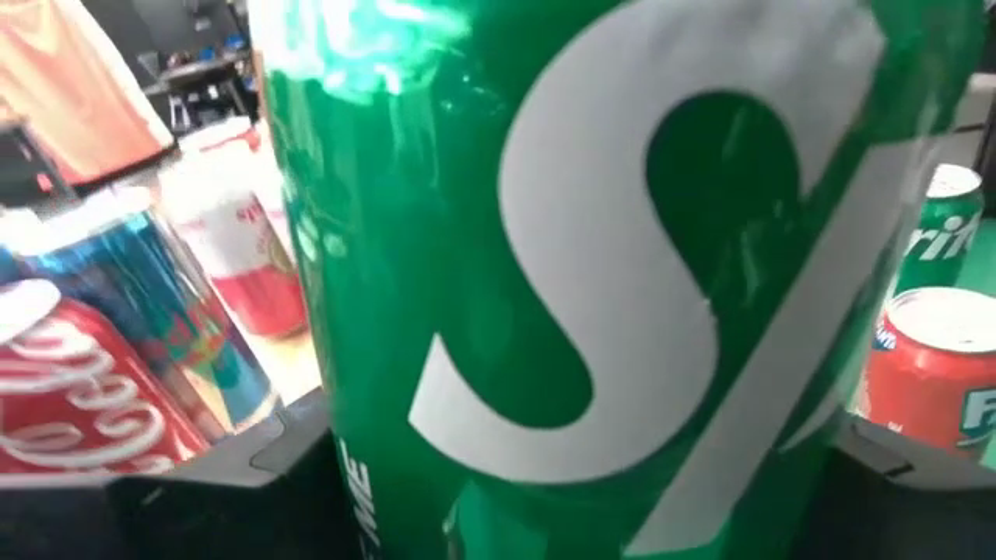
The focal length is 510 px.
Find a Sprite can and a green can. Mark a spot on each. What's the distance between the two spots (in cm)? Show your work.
Sprite can: pixel (607, 179), depth ≈ 4.2 cm
Green can: pixel (945, 232), depth ≈ 36.6 cm
Gap in the image plane ≈ 31.8 cm
Depth gap = 36.6 − 4.2 = 32.4 cm
Distance = √(gap in the image plane² + depth gap²) = √(31.8² + 32.4²) = 45.4 cm
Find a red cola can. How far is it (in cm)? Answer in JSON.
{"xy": [91, 419], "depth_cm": 17.5}
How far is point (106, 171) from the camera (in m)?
4.336
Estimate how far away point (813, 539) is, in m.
0.068
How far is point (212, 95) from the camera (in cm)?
365.0
